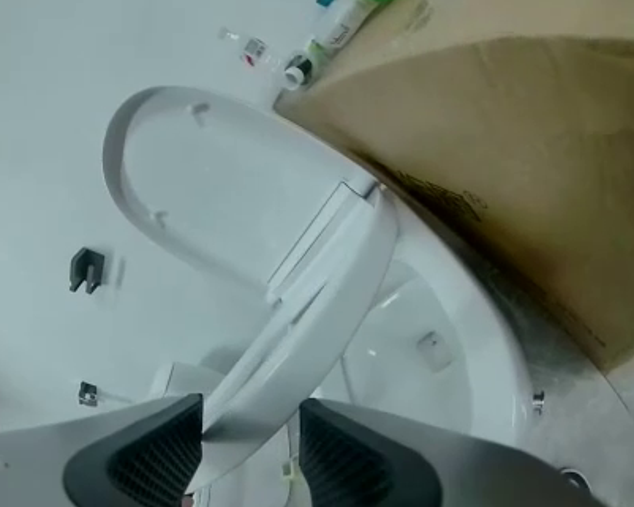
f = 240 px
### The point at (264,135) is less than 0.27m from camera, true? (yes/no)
No

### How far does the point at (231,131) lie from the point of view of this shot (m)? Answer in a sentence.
The z-distance from the camera to the point at (231,131) is 0.424m.

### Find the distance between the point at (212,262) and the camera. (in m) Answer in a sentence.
The estimated depth of the point at (212,262) from the camera is 0.547m.

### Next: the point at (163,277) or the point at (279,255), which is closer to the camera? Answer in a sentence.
Looking at the point at (163,277) and the point at (279,255), what sits nearer the lens is the point at (279,255).

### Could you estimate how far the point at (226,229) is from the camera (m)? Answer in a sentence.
Looking through the camera, the point at (226,229) is about 0.523m away.

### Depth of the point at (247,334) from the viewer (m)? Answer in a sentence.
From the viewpoint of this photo, the point at (247,334) is 1.084m away.

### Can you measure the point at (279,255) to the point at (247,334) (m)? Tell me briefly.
Straight-line distance, the point at (279,255) to the point at (247,334): 0.693m.

